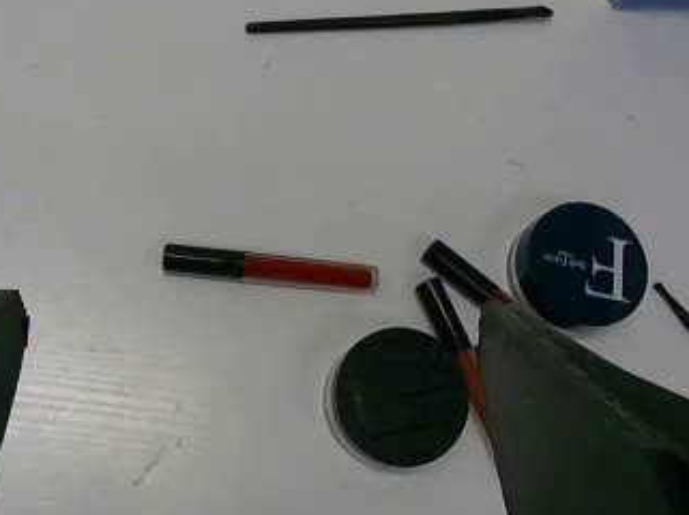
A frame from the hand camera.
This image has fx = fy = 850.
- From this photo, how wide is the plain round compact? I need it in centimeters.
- 6.3 centimeters.
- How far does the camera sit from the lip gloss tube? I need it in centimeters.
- 40.4 centimeters.
